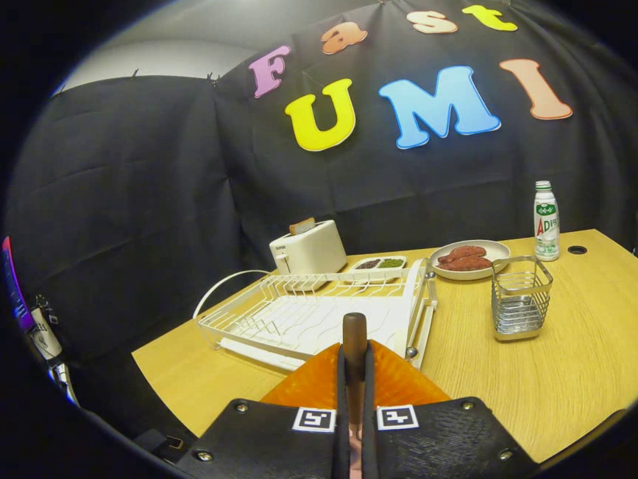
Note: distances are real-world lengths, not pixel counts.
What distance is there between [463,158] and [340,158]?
406 millimetres

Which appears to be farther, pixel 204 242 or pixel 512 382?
pixel 204 242

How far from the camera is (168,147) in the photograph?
0.787 meters

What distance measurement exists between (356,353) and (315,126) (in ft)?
2.871

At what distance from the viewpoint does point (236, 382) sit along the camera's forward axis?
281 millimetres

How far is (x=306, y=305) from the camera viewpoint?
0.498 metres

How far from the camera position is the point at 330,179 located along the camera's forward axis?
0.832 meters

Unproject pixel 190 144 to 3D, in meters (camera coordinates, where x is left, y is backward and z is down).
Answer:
(0.577, -0.869, -0.469)

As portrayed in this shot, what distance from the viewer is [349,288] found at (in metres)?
0.554

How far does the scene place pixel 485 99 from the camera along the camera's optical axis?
0.471 m

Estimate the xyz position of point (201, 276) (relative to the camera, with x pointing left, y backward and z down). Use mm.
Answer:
(501, -920, 170)

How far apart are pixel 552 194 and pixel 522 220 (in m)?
0.240

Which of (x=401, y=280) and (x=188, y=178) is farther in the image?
(x=188, y=178)

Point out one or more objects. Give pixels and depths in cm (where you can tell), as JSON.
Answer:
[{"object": "wire basket", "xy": [521, 298]}, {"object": "orange plate", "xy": [311, 383], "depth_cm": 9.1}, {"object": "dish rack", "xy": [319, 317], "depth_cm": 43.2}, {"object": "dark-handled spoon", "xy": [355, 343], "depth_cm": 11.6}, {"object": "wooden table", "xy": [583, 372]}]

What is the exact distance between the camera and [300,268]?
597mm

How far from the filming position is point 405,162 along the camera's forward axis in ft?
2.223

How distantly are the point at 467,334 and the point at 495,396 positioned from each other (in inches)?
5.05

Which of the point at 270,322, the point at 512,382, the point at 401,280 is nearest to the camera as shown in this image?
the point at 512,382
